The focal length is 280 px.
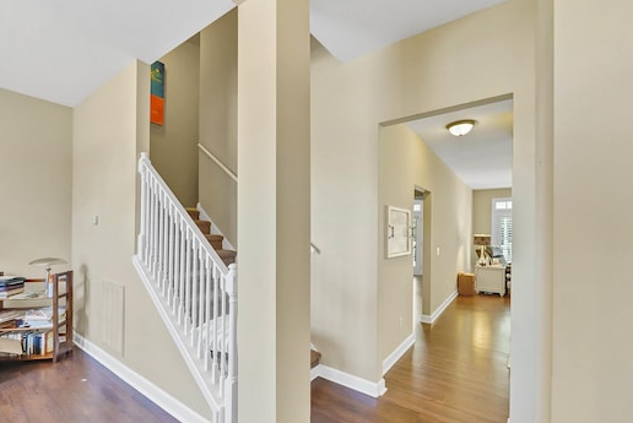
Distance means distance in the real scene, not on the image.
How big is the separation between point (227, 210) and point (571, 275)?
10.9 ft

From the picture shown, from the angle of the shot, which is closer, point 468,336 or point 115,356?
point 115,356

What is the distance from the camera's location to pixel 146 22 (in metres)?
2.10

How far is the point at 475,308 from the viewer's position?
201 inches

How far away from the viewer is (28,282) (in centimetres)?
308

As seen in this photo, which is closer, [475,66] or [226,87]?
[475,66]

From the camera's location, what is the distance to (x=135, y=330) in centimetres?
232

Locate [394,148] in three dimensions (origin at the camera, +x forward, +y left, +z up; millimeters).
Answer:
(2929, -799, 626)

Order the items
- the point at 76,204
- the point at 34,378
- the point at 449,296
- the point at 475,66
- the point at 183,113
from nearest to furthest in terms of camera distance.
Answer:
the point at 475,66, the point at 34,378, the point at 76,204, the point at 183,113, the point at 449,296

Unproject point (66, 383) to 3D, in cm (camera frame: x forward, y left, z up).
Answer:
(237, 217, -150)

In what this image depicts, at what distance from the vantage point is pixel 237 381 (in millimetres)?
1640

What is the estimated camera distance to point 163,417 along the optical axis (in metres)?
1.94

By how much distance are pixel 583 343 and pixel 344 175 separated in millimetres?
1969

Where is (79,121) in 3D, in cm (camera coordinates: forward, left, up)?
(339, 276, 103)

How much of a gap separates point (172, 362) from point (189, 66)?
4.07 meters

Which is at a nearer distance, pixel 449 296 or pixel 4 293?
pixel 4 293

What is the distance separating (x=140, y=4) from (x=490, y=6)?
7.44 feet

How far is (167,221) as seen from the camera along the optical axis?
2.20 meters

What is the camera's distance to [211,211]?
12.0 feet

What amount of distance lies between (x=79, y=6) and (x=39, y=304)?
3193 millimetres

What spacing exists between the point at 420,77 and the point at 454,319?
152 inches

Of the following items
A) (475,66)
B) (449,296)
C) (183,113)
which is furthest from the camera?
(449,296)

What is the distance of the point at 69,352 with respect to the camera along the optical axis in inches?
115
